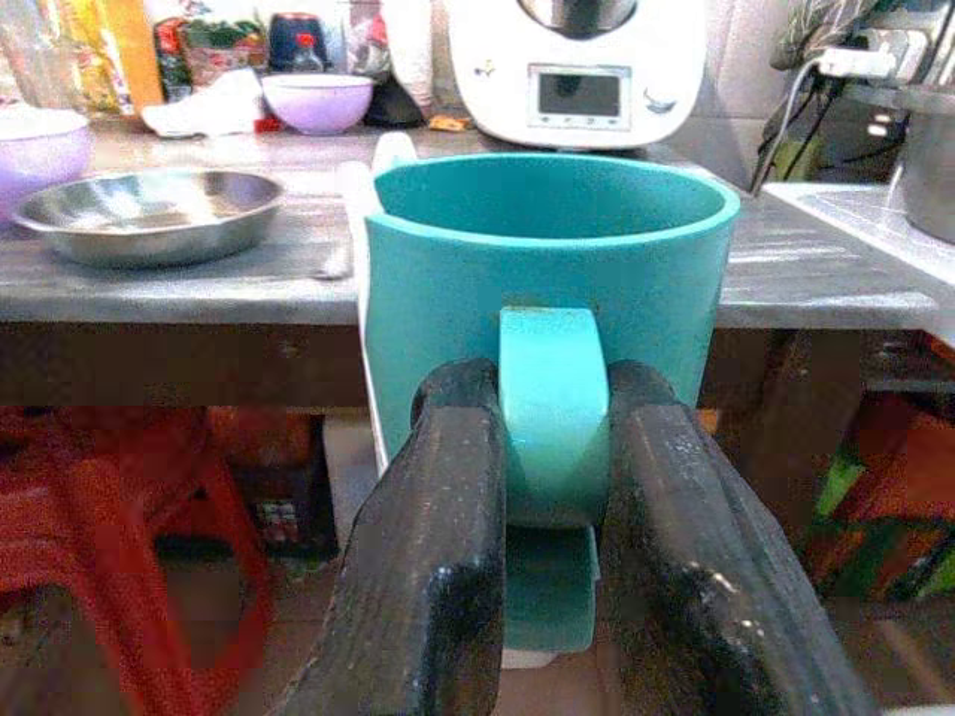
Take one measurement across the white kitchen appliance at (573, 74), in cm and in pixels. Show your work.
Real size: about 28.2 cm
Endpoints: (455, 74), (702, 74)
Apparent size = 702 - 455 = 247 px
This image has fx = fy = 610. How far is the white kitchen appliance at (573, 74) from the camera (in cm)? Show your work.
Distance from the camera = focal length * real size / apparent size = 610 * 28.2 / 247 = 69.6 cm
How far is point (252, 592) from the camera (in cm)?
89.6
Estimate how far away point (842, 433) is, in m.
0.436
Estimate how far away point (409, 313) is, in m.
0.103
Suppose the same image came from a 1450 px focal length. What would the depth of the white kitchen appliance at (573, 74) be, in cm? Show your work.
Distance from the camera = focal length * real size / apparent size = 1450 * 28.2 / 247 = 165.5 cm
